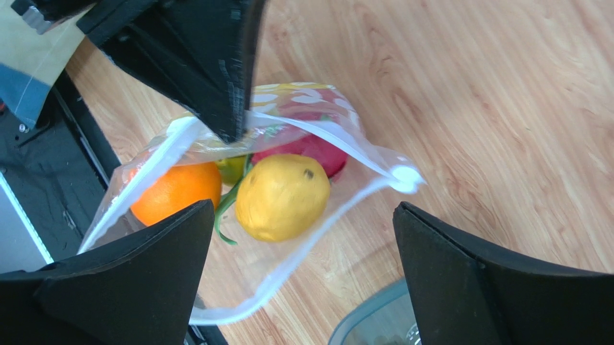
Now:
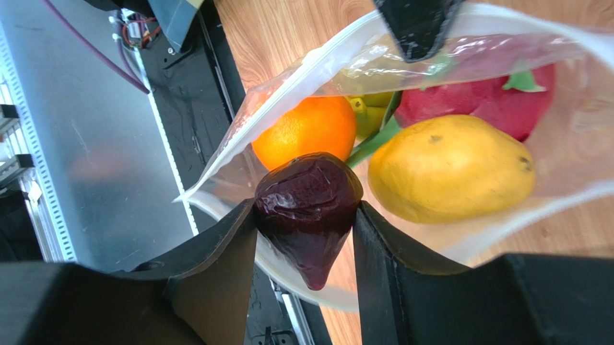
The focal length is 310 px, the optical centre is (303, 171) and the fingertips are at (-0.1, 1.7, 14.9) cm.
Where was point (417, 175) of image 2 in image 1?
[250, 207]
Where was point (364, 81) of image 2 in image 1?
[210, 153]
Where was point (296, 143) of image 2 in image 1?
[168, 201]
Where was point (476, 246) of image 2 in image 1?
[302, 246]
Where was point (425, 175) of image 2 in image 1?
[253, 204]
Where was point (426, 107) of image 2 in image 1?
[272, 154]
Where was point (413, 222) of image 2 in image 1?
[276, 242]
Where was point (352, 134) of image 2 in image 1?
[218, 185]
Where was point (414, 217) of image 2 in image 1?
[271, 238]
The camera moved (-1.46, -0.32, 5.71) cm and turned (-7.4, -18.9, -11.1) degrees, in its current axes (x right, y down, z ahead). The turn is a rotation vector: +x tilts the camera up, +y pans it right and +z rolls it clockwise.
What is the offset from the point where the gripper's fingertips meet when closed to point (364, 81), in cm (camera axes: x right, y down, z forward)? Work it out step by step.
In image 1: (210, 153)
Lens distortion: small
Corrected for the turn = (210, 153) rotated by (7.4, 18.9, 11.1) degrees = (323, 106)
Shift in x = 323 - 364 = -41 px
Pixels from centre = 323 - 303 = 20 px
Depth = (focal length * move right - pixels from centre * move ahead) / shift = (310 * (-1.46) - 20 * 5.71) / (-41) = (-452.6 - 114.2) / (-41) = -566.8 / (-41) = 13.8 cm
Right of the camera = (x - centre x) * depth / focal length = (364 - 303) * 13.8 / 310 = 2.7 cm
Down from the camera = (y - centre y) * depth / focal length = (81 - 171) * 13.8 / 310 = -4.0 cm
From the fingertips = (right, down, depth) - fingertips = (2.7, -4.0, 13.8) - (-0.1, 1.7, 14.9) = (2.8, -5.7, -1.1) cm
Would closing now pinch that exact spot? no
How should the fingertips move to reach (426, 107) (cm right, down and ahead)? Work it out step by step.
In image 1: (272, 154)
Lens distortion: small
Corrected for the turn = (272, 154) rotated by (7.4, 18.9, 11.1) degrees = (384, 117)
Shift in x = 384 - 426 = -42 px
Pixels from centre = 384 - 303 = 81 px
Depth = (focal length * move right - pixels from centre * move ahead) / shift = (310 * (-1.46) - 81 * 5.71) / (-42) = (-452.6 - 462.51) / (-42) = -915.11 / (-42) = 21.8 cm
Right of the camera = (x - centre x) * depth / focal length = (426 - 303) * 21.8 / 310 = 8.6 cm
Down from the camera = (y - centre y) * depth / focal length = (107 - 171) * 21.8 / 310 = -4.5 cm
From the fingertips = (right, down, depth) - fingertips = (8.6, -4.5, 21.8) - (-0.1, 1.7, 14.9) = (8.7, -6.2, 6.9) cm
Would closing now pinch that exact spot? no
